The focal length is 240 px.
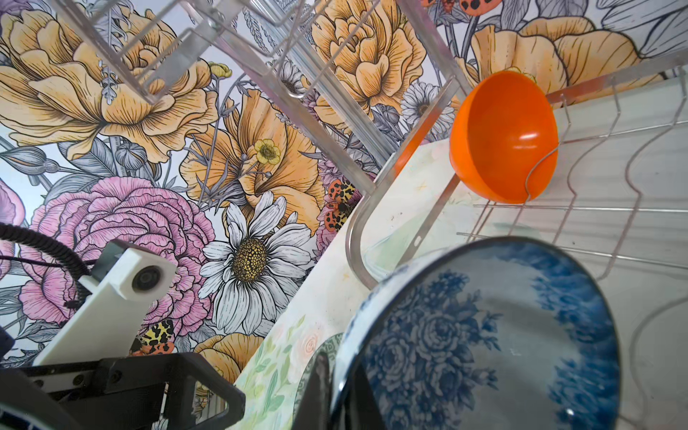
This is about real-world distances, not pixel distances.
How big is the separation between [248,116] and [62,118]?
32.7 cm

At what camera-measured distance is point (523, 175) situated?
9.18 inches

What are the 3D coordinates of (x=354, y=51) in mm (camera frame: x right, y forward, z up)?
(37, 512, 351)

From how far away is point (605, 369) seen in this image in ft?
0.33

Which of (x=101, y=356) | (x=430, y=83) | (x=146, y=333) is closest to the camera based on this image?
(x=101, y=356)

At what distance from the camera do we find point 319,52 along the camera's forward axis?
576 mm

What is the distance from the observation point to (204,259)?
1.853ft

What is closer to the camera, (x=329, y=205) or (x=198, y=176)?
(x=198, y=176)

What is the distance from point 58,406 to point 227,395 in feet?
0.30

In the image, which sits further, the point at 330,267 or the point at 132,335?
the point at 330,267

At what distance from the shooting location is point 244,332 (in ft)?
2.03

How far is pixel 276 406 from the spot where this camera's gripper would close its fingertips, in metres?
0.39

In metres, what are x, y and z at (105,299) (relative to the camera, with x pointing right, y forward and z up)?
(-0.165, 0.171, -0.048)

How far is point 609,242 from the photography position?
0.20m

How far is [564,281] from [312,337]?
402 mm

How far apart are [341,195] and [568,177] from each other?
1.608ft

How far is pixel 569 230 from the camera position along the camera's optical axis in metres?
0.23

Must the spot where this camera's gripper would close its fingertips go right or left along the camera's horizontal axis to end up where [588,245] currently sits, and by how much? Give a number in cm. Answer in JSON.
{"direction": "right", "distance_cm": 22.5}

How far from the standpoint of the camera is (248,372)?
0.54m

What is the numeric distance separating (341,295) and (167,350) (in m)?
0.44

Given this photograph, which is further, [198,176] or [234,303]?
[234,303]

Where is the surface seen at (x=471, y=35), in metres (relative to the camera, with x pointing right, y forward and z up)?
(0.196, 0.352, 0.264)

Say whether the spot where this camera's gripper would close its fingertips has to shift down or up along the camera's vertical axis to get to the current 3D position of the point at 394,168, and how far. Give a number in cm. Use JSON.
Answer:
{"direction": "up", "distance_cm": 10.6}

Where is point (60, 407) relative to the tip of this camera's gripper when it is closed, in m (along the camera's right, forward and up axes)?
(-0.156, 0.042, -0.045)

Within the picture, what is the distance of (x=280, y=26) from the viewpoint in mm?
548

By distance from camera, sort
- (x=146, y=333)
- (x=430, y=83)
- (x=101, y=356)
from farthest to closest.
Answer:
(x=146, y=333) > (x=430, y=83) > (x=101, y=356)

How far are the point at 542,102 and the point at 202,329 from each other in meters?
0.71
